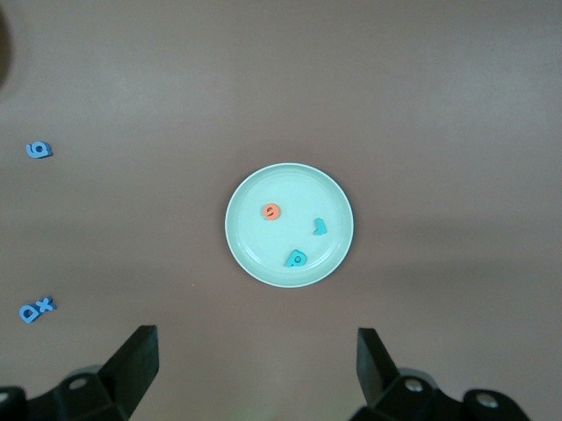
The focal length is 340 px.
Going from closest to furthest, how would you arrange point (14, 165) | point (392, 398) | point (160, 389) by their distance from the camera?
1. point (392, 398)
2. point (14, 165)
3. point (160, 389)

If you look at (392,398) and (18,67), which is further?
(18,67)

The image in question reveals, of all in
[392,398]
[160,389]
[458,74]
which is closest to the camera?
[392,398]

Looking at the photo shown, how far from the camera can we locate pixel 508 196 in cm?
52.8

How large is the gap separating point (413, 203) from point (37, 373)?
73.4 cm

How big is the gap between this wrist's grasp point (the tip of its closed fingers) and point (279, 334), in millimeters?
452

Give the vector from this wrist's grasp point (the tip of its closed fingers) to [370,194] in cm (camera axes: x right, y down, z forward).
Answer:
(14.7, -8.7, 37.1)

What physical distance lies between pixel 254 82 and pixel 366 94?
0.169 m

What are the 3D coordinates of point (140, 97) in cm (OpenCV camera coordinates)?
(-21.9, -17.5, 51.8)

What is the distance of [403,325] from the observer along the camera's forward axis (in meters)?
0.577

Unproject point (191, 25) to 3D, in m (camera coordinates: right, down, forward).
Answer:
(-0.134, -0.274, 0.495)

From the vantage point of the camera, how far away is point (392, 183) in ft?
1.741

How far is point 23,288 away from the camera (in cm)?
58.9

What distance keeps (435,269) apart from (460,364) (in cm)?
18.3

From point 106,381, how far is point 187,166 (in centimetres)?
45.3

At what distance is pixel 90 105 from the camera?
52.2cm

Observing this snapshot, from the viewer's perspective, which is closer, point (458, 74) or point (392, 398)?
point (392, 398)

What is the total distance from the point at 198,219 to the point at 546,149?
55.1 cm

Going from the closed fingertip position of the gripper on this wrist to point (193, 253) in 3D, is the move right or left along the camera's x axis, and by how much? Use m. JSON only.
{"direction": "left", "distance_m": 0.138}

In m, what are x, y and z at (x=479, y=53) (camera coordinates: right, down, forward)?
(0.285, -0.230, 0.489)

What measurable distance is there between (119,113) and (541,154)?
2.136 feet

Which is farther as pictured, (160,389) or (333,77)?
(160,389)

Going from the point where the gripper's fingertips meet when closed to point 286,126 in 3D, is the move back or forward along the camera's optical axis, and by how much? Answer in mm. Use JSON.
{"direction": "forward", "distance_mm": 355}

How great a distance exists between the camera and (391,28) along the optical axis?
0.487 m

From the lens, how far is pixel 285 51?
0.498m

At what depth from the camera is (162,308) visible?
23.13 inches

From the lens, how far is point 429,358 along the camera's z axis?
0.586m
